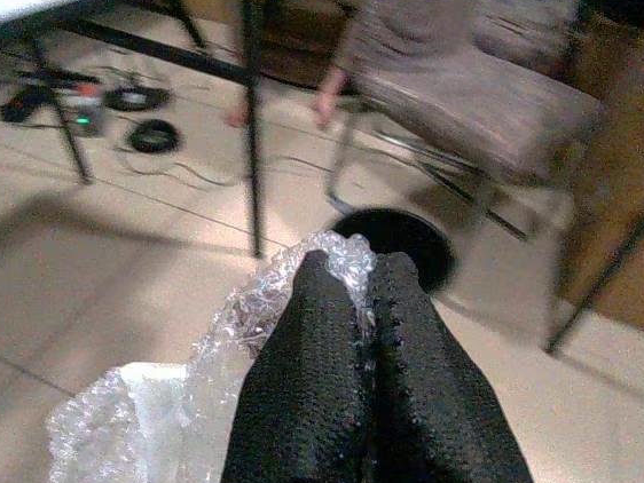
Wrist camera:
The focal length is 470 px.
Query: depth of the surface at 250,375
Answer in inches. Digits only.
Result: 2.6
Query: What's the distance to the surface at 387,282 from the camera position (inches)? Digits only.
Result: 3.3
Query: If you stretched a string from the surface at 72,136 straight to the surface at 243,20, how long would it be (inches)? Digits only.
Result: 29.1
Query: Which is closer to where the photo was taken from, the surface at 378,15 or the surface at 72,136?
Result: surface at 378,15
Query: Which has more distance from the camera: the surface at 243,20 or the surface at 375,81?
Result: surface at 375,81
